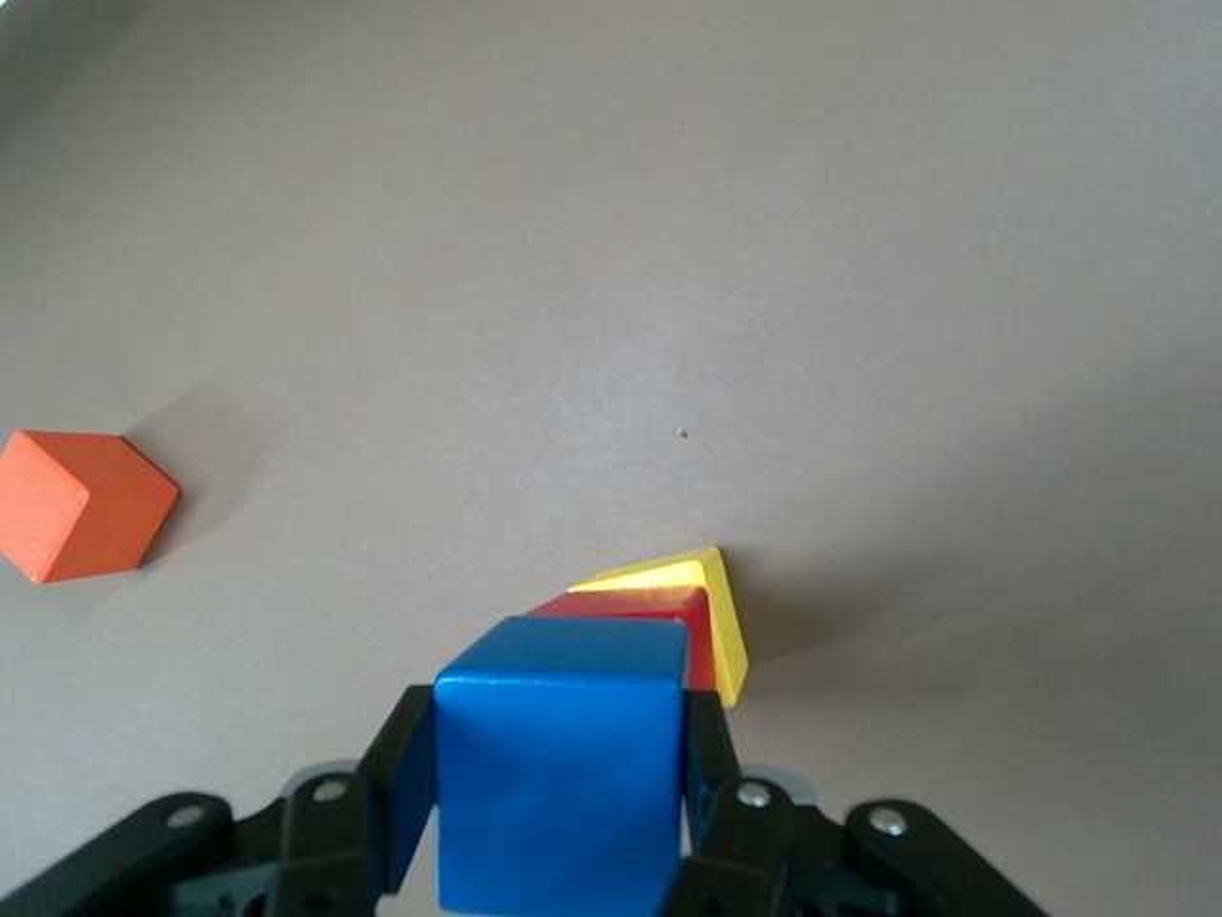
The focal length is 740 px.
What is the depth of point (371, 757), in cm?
12.7
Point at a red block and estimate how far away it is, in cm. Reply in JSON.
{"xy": [86, 505], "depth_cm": 31.5}
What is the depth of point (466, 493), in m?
0.321
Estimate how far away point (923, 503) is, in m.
0.273
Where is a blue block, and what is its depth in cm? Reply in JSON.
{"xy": [558, 707], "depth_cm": 14.1}
